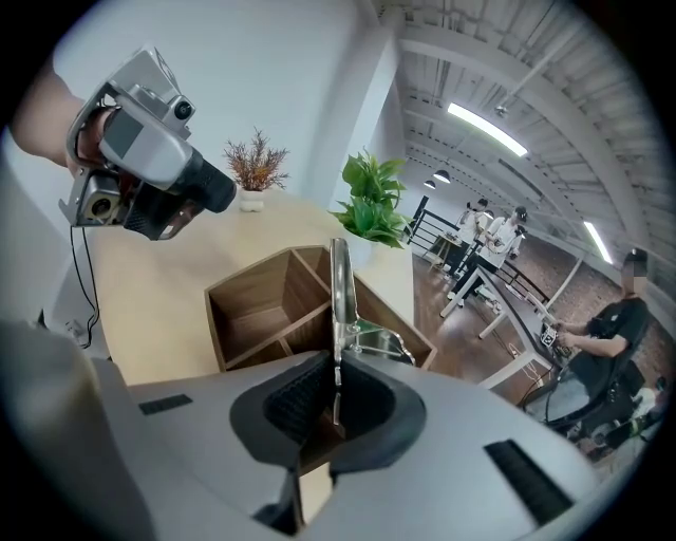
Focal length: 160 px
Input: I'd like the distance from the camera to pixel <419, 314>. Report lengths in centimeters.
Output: Maybe 159.9 centimeters.
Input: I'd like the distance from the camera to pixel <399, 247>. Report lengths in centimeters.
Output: Maybe 35.5 centimeters.
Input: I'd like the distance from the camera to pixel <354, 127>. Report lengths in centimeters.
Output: Maybe 102.1 centimeters.
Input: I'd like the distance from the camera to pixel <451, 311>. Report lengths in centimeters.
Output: Maybe 188.3 centimeters.
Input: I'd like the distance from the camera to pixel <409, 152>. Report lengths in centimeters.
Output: Maybe 357.2 centimeters.
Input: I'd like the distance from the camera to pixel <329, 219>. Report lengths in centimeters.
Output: Maybe 74.6 centimeters.
